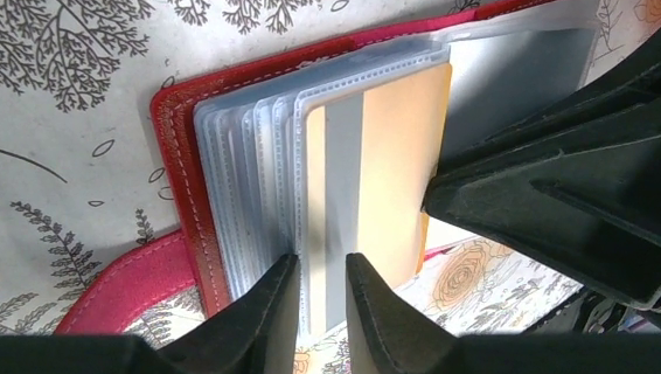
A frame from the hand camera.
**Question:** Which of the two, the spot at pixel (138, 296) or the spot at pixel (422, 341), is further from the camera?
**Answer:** the spot at pixel (138, 296)

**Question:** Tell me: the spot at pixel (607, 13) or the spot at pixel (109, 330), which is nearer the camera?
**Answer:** the spot at pixel (109, 330)

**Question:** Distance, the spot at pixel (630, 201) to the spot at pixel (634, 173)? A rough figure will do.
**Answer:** 0.01 metres

